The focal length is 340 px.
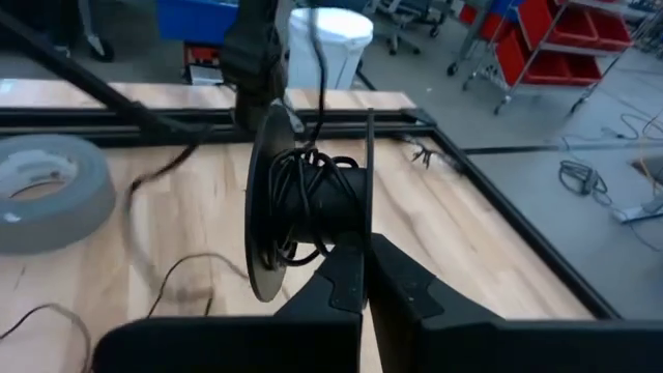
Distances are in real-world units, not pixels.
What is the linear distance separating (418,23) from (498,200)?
399.6 centimetres

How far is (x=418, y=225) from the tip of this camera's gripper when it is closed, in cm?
40.1

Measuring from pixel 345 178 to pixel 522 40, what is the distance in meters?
3.316

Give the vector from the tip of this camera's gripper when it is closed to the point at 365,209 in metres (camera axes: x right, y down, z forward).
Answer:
(0.000, -0.011, 0.002)

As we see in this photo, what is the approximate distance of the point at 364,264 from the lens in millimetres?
82

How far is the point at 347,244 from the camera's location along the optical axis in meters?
0.094

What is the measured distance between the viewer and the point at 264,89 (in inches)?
19.20

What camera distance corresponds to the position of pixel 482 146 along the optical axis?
2401 millimetres

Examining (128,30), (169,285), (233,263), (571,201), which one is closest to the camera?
(169,285)

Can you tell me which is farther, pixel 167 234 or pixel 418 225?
pixel 418 225

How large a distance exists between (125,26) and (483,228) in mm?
2893

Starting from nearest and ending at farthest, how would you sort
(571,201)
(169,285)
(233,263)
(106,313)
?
1. (106,313)
2. (169,285)
3. (233,263)
4. (571,201)

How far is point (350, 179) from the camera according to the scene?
0.120 m

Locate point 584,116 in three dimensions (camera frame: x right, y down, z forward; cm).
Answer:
(254.5, -72.3, 335.2)

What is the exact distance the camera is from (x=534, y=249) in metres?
0.508

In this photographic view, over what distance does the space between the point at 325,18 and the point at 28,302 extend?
169.6cm

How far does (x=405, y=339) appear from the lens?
0.216 feet

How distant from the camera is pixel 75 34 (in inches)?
79.44

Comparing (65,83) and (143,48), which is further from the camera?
(143,48)

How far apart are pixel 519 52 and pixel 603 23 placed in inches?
32.12

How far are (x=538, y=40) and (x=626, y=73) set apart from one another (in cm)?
361.3

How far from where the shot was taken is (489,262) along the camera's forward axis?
469mm

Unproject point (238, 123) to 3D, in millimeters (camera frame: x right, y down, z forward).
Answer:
(-151, -103, 534)

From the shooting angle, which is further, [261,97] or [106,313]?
[261,97]

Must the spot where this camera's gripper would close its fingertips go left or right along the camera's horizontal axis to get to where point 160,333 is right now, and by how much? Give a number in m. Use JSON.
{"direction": "left", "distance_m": 0.028}

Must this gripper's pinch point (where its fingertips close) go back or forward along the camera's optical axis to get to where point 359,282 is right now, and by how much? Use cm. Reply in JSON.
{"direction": "back", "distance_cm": 3.8}

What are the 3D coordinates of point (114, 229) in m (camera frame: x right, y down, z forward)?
(-0.246, 0.047, 0.373)
